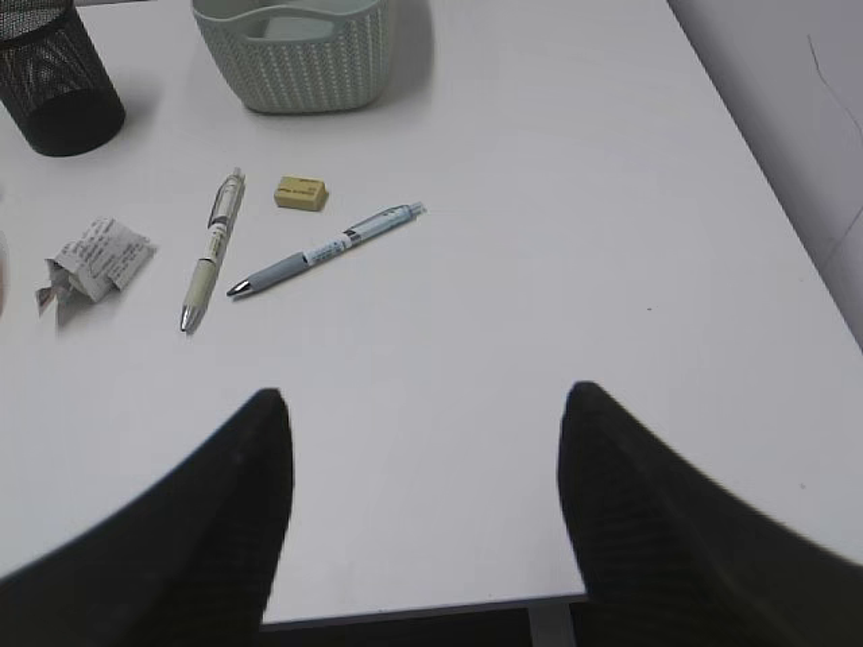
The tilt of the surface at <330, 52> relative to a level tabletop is 83 deg.
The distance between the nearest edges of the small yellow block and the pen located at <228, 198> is 3 cm.
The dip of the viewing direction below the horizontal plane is 55 deg.
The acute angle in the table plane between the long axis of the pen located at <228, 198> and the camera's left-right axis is 89 deg.
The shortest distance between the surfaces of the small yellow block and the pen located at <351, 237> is 3 cm.
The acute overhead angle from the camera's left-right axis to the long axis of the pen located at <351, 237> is 32 deg.
